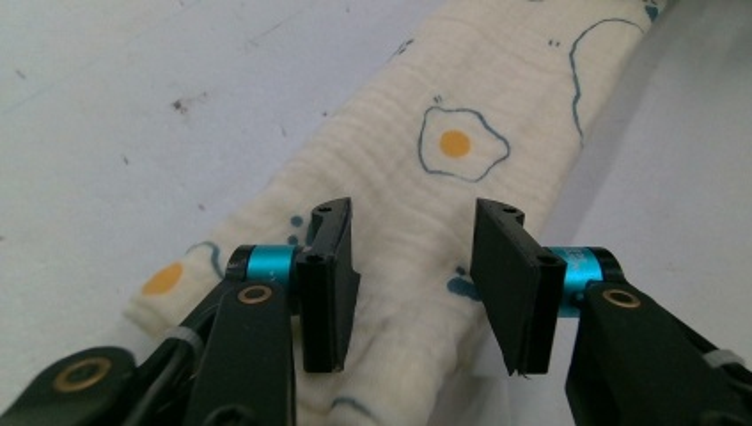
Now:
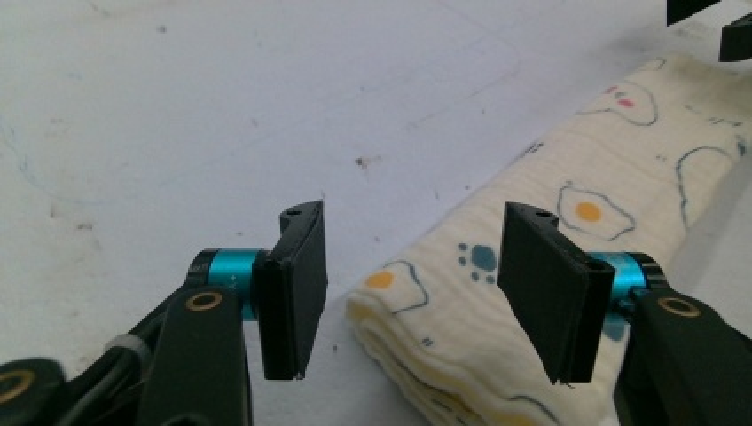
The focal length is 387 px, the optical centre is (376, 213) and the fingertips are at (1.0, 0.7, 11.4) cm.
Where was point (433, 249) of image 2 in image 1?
[253, 225]
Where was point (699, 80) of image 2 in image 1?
out of view
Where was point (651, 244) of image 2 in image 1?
[529, 170]
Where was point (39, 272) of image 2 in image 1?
out of view
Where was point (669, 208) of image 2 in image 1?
[557, 111]
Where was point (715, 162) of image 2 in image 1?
[618, 35]
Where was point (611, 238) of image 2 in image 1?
[478, 178]
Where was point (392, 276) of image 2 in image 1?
[182, 270]
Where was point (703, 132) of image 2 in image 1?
[604, 1]
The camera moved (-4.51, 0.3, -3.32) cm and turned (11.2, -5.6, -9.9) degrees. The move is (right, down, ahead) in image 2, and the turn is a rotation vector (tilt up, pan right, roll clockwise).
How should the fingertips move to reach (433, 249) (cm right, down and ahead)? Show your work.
Same point in image 1: (253, 225)
Lens distortion: small
Without the rotation = (253, 225) rotated by (-11.2, 5.6, 9.9) degrees = (285, 282)
Disparity in x = 285 - 433 = -148 px
Pixels from centre = 285 - 376 = -91 px
Depth = (focal length · move right - pixels from centre · move ahead) / disparity = (387 · (-4.51) - (-91) · (-3.32)) / (-148) = (-1745.37 - 302.12) / (-148) = -2047.49 / (-148) = 13.8 cm
Right of the camera = (x - centre x) · depth / focal length = (433 - 376) · 13.8 / 387 = 2.0 cm
Down from the camera = (y - centre y) · depth / focal length = (249 - 213) · 13.8 / 387 = 1.3 cm
Offset = (right, down, depth) - fingertips = (2.0, 1.3, 13.8) - (1.0, 0.7, 11.4) = (1.0, 0.6, 2.4) cm
Between the fingers? no
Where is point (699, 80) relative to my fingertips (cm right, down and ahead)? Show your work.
Same point in image 1: out of view, so can't triangulate
Estimated depth ≈ 24.2 cm
Right of the camera ≈ 20.5 cm
Down from the camera ≈ -8.4 cm
Offset = (right, down, depth) - fingertips = (20.5, -8.4, 24.2) - (1.0, 0.7, 11.4) = (19.5, -9.1, 12.8) cm
Between the fingers? no
